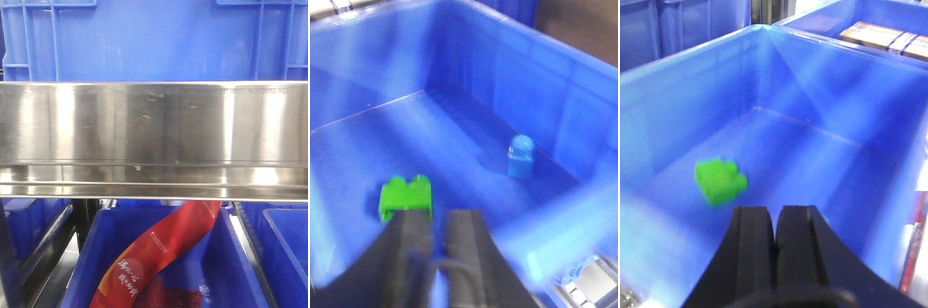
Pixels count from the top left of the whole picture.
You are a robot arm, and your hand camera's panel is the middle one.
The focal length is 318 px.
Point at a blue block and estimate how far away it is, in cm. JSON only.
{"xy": [520, 156], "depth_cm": 41.5}
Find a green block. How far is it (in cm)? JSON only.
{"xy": [406, 196], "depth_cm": 39.7}
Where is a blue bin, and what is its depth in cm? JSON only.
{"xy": [594, 83], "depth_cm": 34.6}
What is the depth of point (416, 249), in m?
0.088
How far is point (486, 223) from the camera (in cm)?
39.4
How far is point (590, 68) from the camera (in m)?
0.342
